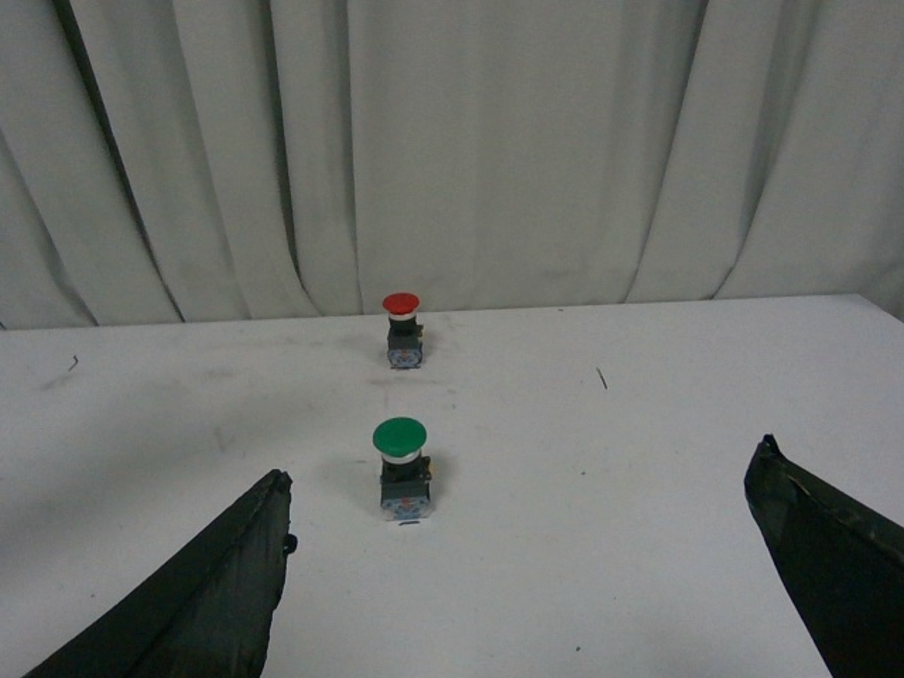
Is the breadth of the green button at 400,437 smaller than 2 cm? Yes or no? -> No.
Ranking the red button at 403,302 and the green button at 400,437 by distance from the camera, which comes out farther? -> The red button.
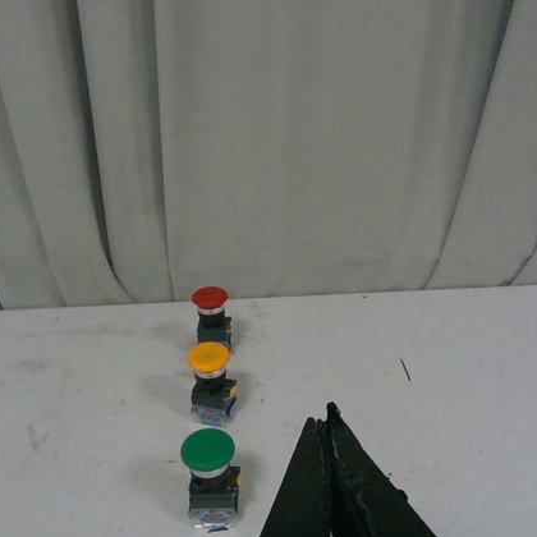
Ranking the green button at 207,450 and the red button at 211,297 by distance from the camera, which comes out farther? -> The red button.
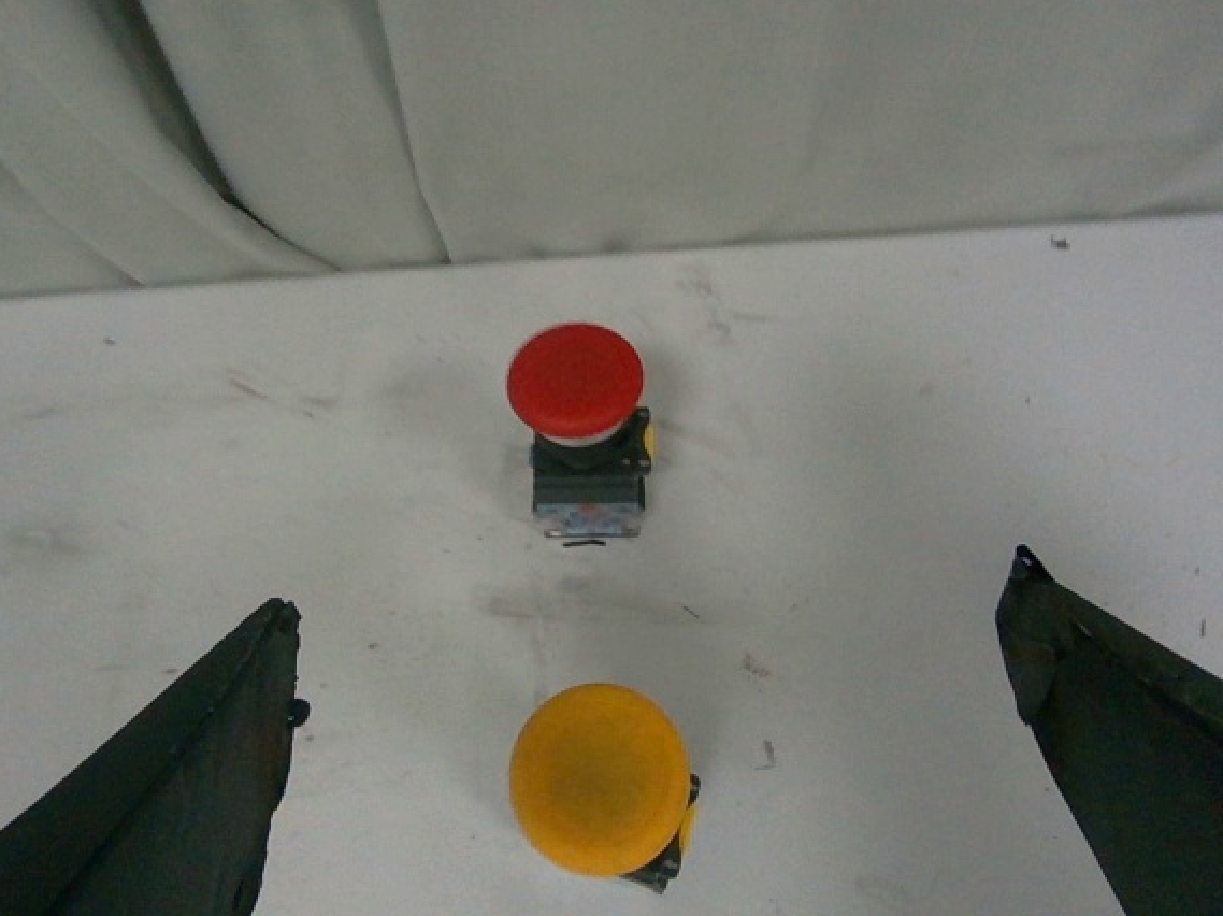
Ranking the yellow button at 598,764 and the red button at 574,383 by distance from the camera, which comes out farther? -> The red button.
